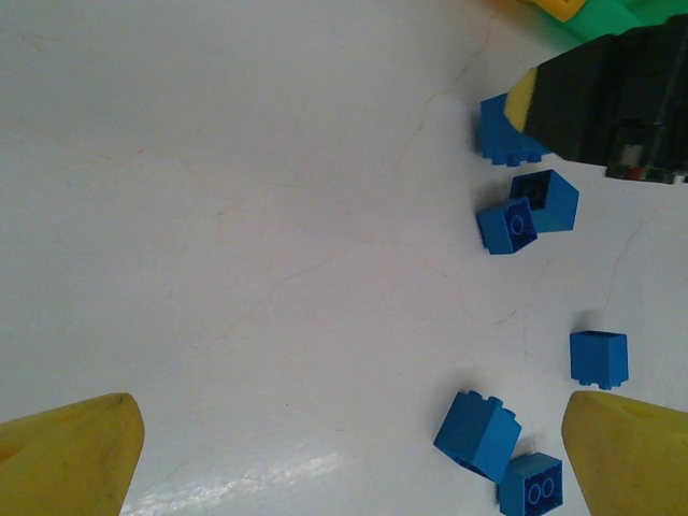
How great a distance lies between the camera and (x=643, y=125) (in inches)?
7.22

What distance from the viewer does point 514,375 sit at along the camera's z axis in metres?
0.315

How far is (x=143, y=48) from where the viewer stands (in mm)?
181

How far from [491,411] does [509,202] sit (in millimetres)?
139

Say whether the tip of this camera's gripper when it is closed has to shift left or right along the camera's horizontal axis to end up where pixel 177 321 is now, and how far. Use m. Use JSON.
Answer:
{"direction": "left", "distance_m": 0.075}

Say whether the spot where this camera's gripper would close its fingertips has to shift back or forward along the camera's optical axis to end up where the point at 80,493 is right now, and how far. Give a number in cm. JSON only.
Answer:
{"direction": "back", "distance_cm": 1.9}

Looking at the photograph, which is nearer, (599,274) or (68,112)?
(68,112)

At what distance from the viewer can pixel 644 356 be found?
17.15 inches

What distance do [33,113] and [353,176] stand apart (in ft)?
0.484

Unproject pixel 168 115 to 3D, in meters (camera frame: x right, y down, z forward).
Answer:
(-0.078, -0.063, 0.186)

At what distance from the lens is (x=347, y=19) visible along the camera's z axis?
241 millimetres

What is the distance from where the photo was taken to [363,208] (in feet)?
0.798

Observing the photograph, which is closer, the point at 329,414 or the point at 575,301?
the point at 329,414

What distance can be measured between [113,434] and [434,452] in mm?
229

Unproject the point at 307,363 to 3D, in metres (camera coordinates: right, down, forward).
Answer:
(-0.019, 0.055, 0.220)

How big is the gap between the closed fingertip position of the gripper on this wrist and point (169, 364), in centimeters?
11.9

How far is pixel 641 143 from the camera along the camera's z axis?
0.611ft

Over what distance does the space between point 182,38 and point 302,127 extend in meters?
0.069

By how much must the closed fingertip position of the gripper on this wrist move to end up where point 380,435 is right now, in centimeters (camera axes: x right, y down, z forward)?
(1.9, 6.9, 15.1)

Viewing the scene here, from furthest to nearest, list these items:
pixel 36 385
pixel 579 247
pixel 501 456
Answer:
pixel 579 247
pixel 501 456
pixel 36 385

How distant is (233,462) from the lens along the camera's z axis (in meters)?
0.197

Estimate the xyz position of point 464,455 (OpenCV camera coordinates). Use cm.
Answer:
(7.1, 11.7, 24.8)

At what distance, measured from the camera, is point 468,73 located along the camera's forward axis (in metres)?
0.298

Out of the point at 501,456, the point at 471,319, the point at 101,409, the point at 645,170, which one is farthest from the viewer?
the point at 471,319

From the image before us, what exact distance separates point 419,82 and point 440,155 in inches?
1.90

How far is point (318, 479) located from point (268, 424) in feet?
0.148
